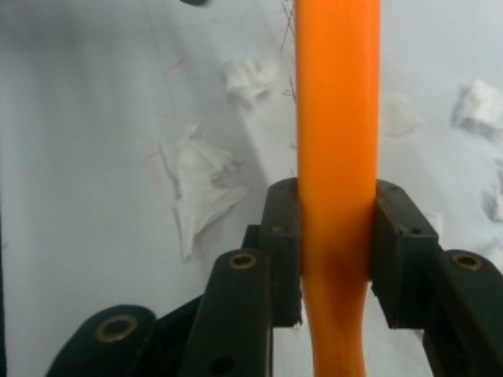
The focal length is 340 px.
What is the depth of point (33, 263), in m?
0.186
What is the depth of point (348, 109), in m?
0.087
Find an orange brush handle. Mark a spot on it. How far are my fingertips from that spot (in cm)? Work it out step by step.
Where the fingertips would meet: pixel (329, 208), depth ≈ 11.2 cm
Orange brush handle: pixel (337, 22), depth ≈ 8.3 cm
Forward = object depth - fingertip depth = 8.3 - 11.2 = -2.9 cm
Right of the fingertips ≈ 0.0 cm
Down from the fingertips ≈ -4.7 cm
Straight-line distance = √(forward² + right² + down²) = √((-2.9)² + 0.0² + (-4.7)²) = 5.5 cm
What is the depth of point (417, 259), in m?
0.075
